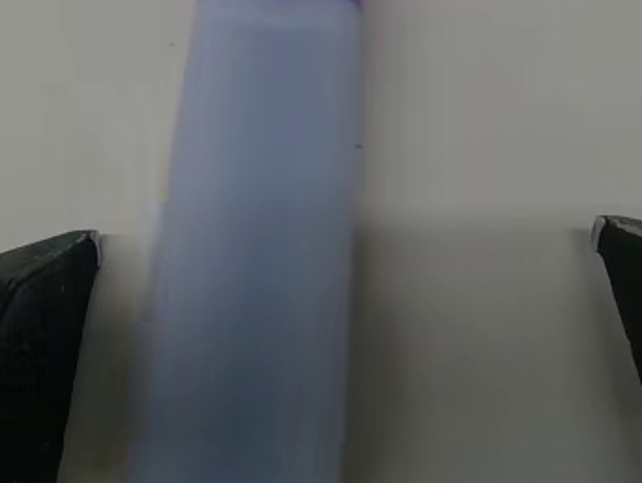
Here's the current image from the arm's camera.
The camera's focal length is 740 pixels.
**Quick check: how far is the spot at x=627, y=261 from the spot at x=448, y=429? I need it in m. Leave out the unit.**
0.031

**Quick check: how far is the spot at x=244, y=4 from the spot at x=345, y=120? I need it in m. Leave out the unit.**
0.023

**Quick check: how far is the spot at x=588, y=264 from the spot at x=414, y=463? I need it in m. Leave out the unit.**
0.039

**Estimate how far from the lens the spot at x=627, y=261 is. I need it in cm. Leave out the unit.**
9.3

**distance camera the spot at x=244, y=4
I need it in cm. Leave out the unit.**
10.2

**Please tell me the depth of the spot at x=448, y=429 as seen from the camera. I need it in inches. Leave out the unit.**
3.9

